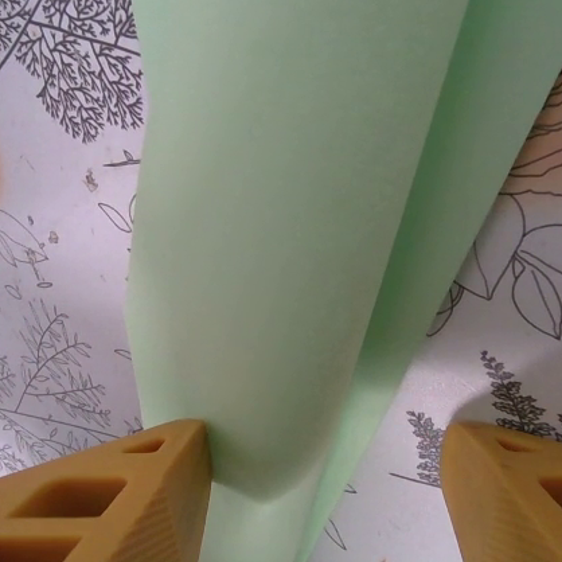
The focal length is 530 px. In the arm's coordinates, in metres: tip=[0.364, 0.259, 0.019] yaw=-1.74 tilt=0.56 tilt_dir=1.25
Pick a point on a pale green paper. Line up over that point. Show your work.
Pale green paper: at (303, 199)
Where the gripper would land: (334, 444)
Gap right in the image ≈ -0.002 m
Gap up in the image ≈ 0.045 m
Image right, in the arm's axes = (cos(yaw), sin(yaw)) = (cos(-1.74), sin(-1.74)) = (-0.168, -0.986)
Image up, in the arm's axes = (-sin(yaw), cos(yaw)) = (0.986, -0.168)
Move = gap right × image right + gap up × image up = -0.002 × (-0.168, -0.986) + 0.045 × (0.986, -0.168) = (0.045, -0.006) m
Target = tip + move = (0.364, 0.259) + (0.045, -0.006) = (0.409, 0.253) m
Distance to move = √(0.045² + (-0.006)²) = 0.045 m
Lined up before moving (within 0.02 m)? 0.045 ≥ 0.02, so no
